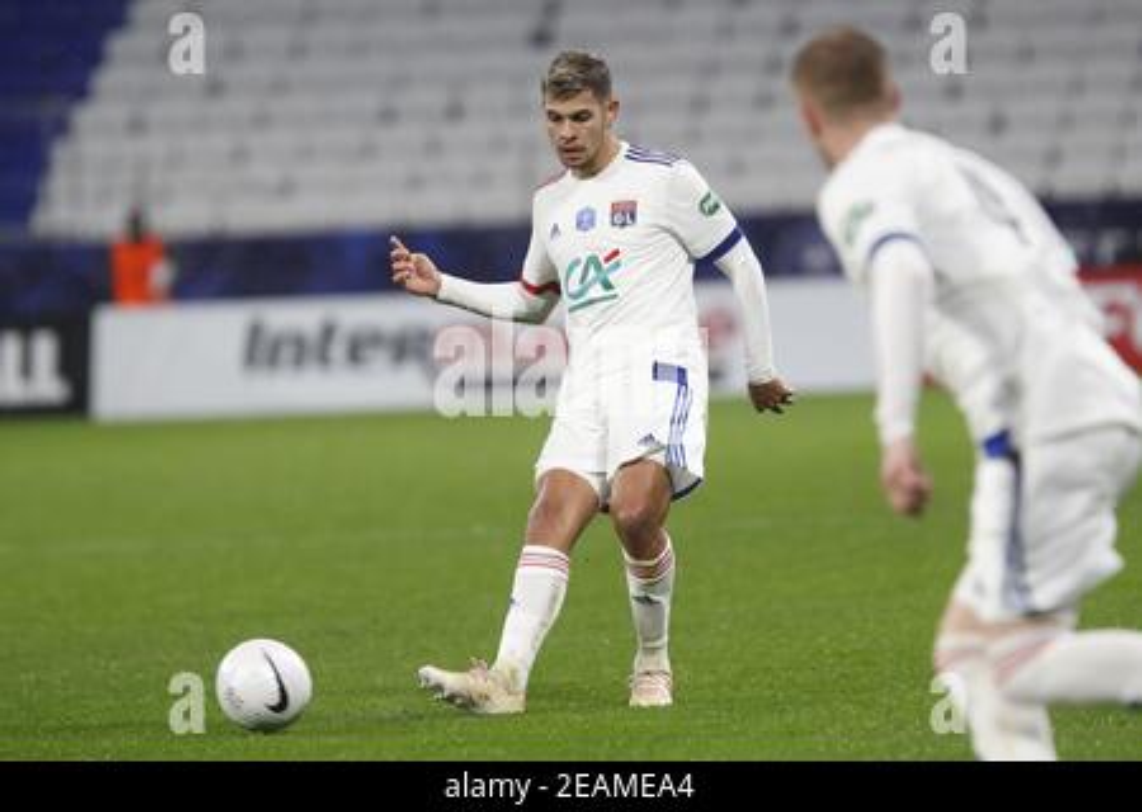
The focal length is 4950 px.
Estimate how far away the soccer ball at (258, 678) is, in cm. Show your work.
Opposite edges: (214, 683), (313, 683)
True size: about 31.1 cm
Size in the image = 313 - 214 = 99 px
Distance from the camera = focal length * true size / size in the image = 4950 * 31.1 / 99 = 1555.0 cm
